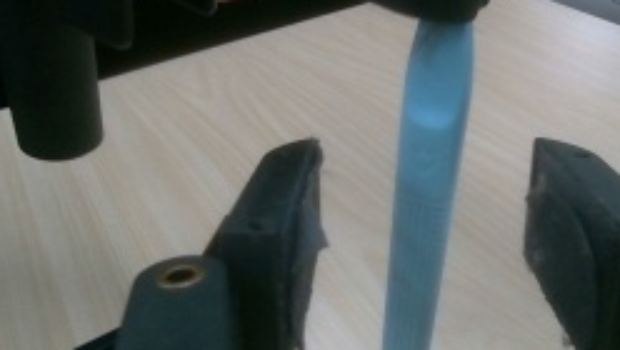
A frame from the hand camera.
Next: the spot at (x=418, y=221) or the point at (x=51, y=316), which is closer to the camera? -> spot at (x=418, y=221)
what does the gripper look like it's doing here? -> Probably lining up to grasp something
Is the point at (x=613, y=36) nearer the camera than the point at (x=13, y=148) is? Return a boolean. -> false
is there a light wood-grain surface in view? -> Yes, there is.
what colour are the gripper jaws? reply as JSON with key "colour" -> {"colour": "black"}
